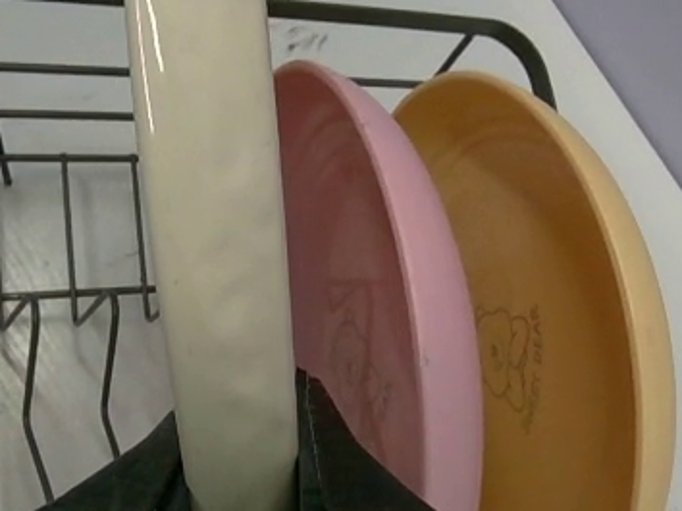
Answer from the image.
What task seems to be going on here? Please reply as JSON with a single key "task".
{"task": "placing or removing dishes at a wire dish rack"}

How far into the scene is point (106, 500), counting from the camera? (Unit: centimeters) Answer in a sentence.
Its depth is about 8.1 cm.

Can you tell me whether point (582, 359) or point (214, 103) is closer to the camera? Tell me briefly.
Should be point (214, 103).

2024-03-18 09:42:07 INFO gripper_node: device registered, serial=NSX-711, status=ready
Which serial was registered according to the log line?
The registered serial was NSX-711.

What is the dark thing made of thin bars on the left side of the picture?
A wire dish rack

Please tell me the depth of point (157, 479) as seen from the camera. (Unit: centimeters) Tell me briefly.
8.8 cm from the camera.

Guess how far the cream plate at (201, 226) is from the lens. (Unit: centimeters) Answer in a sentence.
The camera is 8.8 cm from the cream plate at (201, 226).

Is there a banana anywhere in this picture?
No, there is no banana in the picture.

